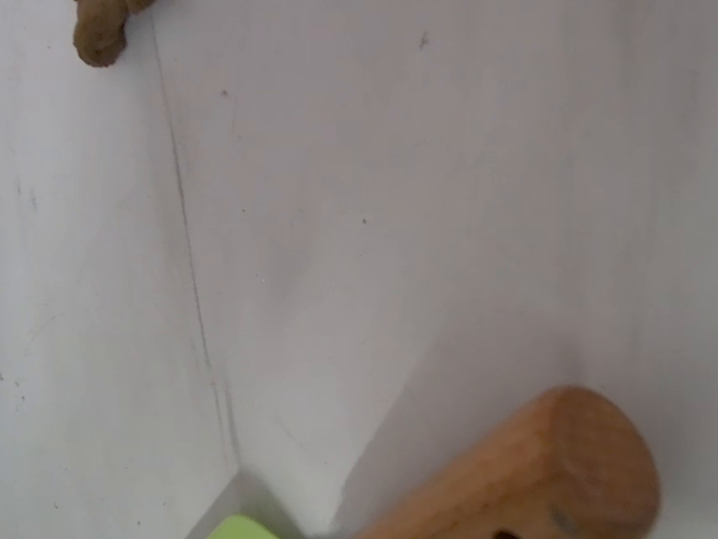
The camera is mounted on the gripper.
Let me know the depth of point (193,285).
Estimated at 155 mm.

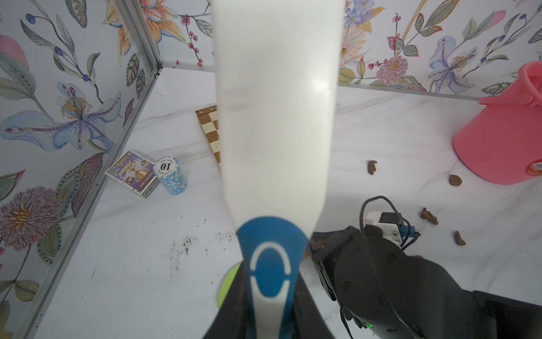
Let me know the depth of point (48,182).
Estimated at 323 mm.

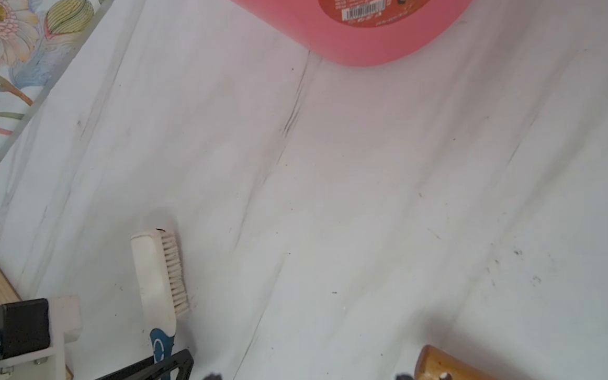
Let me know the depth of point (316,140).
Estimated at 281 mm.

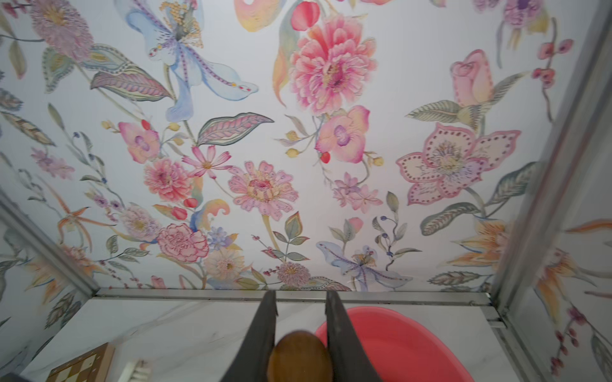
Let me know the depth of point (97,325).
Estimated at 611 mm.

